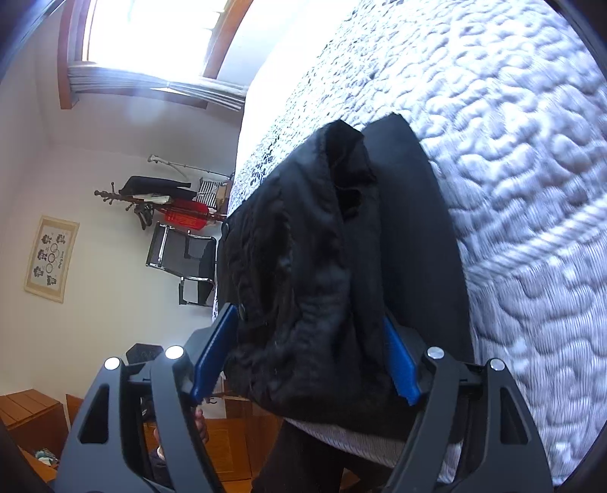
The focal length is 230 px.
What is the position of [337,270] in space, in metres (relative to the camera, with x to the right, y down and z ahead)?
(0.017, 0.011, 0.116)

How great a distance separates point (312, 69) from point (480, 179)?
0.546 m

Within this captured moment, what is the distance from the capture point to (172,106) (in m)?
1.847

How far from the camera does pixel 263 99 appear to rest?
0.912 m

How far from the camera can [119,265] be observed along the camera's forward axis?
1916mm

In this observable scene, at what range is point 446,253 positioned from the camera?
12.0cm

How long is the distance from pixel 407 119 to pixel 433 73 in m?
0.060

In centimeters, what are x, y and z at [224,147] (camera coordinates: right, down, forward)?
(-97.0, -123.1, 251.1)

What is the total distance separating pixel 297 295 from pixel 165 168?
3.099 m

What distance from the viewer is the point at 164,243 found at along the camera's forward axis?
1.666 metres

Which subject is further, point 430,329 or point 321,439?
point 321,439

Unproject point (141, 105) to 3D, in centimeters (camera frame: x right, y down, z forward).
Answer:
(-179.3, -157.5, 170.7)

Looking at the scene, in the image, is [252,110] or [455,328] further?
[252,110]

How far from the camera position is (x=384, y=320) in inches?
4.03

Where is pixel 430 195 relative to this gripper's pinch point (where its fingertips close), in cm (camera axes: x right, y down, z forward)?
(7.9, -7.1, 0.0)

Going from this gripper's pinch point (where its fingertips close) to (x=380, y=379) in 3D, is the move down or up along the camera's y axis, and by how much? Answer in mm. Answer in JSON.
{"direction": "down", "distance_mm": 31}

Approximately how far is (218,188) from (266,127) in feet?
7.062

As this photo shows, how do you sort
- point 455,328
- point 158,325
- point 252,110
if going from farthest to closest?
point 158,325 → point 252,110 → point 455,328

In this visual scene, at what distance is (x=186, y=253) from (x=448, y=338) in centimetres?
228.3

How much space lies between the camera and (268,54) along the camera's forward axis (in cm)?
144.7

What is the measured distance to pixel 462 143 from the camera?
0.132 meters

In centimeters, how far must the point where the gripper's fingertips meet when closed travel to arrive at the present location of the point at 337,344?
2.7

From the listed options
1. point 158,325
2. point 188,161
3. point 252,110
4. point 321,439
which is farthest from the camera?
point 188,161

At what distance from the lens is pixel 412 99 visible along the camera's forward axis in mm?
176

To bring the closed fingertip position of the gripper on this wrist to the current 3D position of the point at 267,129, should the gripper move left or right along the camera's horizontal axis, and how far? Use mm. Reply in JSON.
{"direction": "left", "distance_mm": 126}

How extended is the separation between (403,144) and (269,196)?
10.4 centimetres

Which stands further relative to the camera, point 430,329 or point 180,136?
point 180,136
